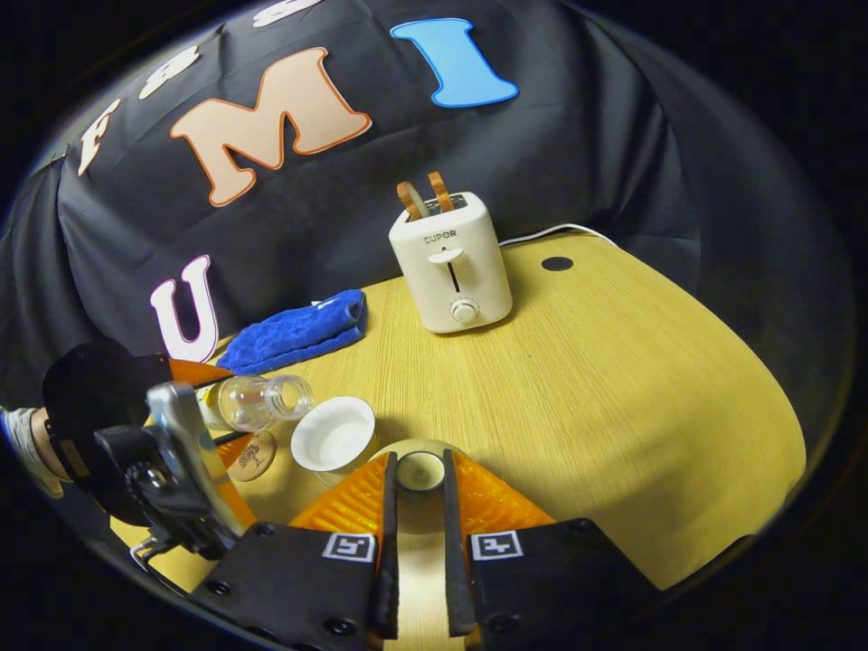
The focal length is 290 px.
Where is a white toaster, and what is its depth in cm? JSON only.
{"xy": [444, 245], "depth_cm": 30.7}
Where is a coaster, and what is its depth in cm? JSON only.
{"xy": [251, 464], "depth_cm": 27.9}
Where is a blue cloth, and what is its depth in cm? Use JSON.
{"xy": [304, 333], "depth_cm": 47.6}
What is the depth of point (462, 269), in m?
0.32
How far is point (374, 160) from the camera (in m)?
0.46
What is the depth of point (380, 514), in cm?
8.7
